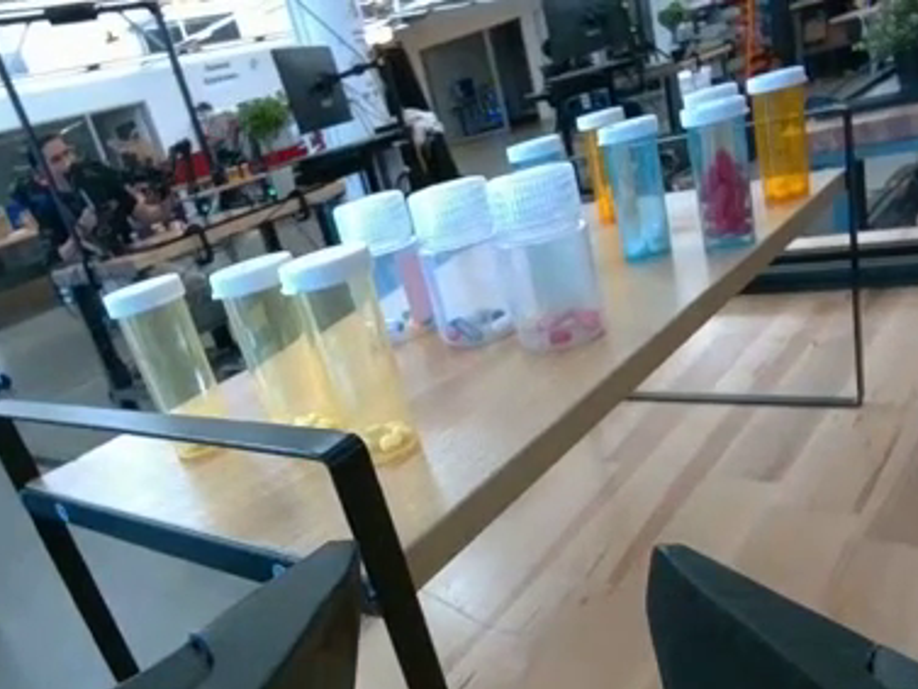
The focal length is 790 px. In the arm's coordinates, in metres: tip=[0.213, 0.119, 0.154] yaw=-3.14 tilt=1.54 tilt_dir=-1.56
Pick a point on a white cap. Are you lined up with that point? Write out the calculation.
White cap: pixel (332, 266)
Where the gripper would land if lowered vertically: below the image
Gap right in the image ≈ -0.036 m
Gap up in the image ≈ 0.133 m
Image right, in the arm's axes = (cos(yaw), sin(yaw)) = (cos(-3.14), sin(-3.14)) = (-1.000, -0.002)
Image up, in the arm's axes = (-sin(yaw), cos(yaw)) = (0.002, -1.000)
Move = gap right × image right + gap up × image up = -0.036 × (-1.000, -0.002) + 0.133 × (0.002, -1.000) = (0.036, -0.133) m
Target = tip + move = (0.213, 0.119) + (0.036, -0.133) = (0.249, -0.014) m
Distance to move = √(0.036² + (-0.133)²) = 0.138 m
Lined up (within 0.02 m)? 0.138 ≥ 0.02, so no
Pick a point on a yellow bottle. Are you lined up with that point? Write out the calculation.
Yellow bottle: pixel (147, 307)
Where the gripper would land if lowered vertically: below the image
Gap right in the image ≈ -0.110 m
Gap up in the image ≈ 0.173 m
Image right, in the arm's axes = (cos(yaw), sin(yaw)) = (cos(-3.14), sin(-3.14)) = (-1.000, -0.002)
Image up, in the arm's axes = (-sin(yaw), cos(yaw)) = (0.002, -1.000)
Move = gap right × image right + gap up × image up = -0.110 × (-1.000, -0.002) + 0.173 × (0.002, -1.000) = (0.110, -0.173) m
Target = tip + move = (0.213, 0.119) + (0.110, -0.173) = (0.323, -0.054) m
Distance to move = √(0.110² + (-0.173)²) = 0.205 m
Lined up (within 0.02 m)? 0.205 ≥ 0.02, so no
